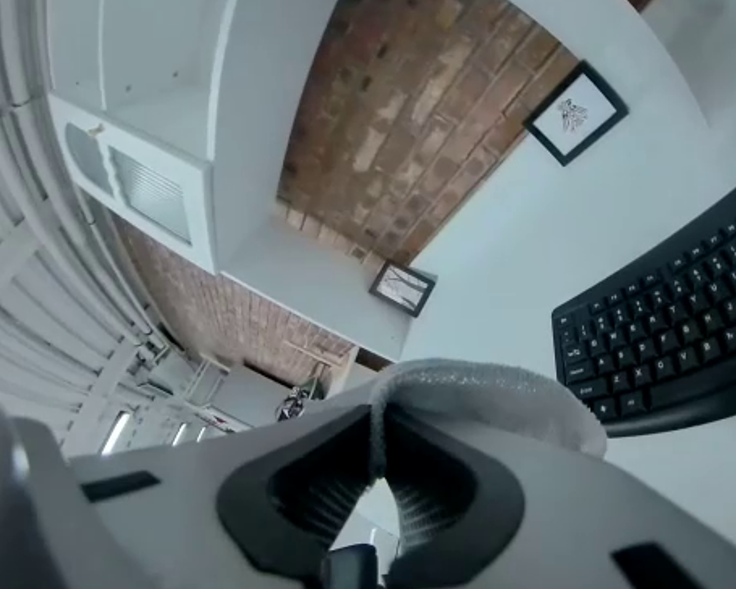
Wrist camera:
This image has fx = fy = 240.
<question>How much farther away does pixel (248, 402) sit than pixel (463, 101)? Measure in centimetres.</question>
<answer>Approx. 180.0 centimeters.</answer>
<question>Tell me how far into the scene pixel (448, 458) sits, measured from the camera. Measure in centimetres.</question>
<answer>Approx. 6.6 centimeters.</answer>
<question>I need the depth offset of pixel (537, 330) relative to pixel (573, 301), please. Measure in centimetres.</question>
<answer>Approx. 5.4 centimeters.</answer>
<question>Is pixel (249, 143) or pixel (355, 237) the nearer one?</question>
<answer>Pixel (249, 143).</answer>
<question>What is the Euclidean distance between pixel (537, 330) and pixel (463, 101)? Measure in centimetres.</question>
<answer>Approx. 46.3 centimeters.</answer>
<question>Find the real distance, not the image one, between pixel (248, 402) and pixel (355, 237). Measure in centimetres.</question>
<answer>Approx. 220.7 centimeters.</answer>
